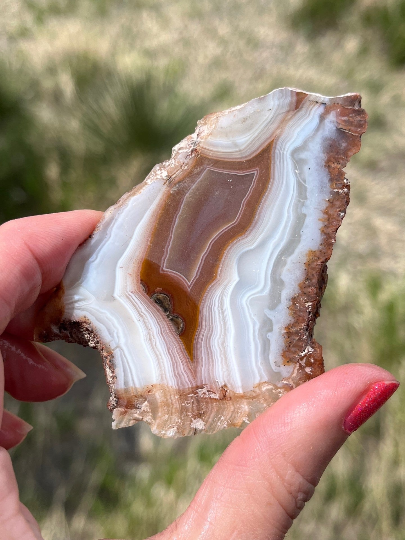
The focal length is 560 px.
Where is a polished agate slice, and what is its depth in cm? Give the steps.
Location: (215, 266)
Edge pixels: (113, 425), (323, 99)
Size in the image = √((323 - 113)² + (425 - 99)²) = 388 px
Real size ≈ 7.6 cm
Distance = focal length · real size / size in the image = 560 · 7.6 / 388 = 11.0 cm
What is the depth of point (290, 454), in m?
0.10
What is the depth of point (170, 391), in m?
0.11
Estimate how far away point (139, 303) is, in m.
0.11
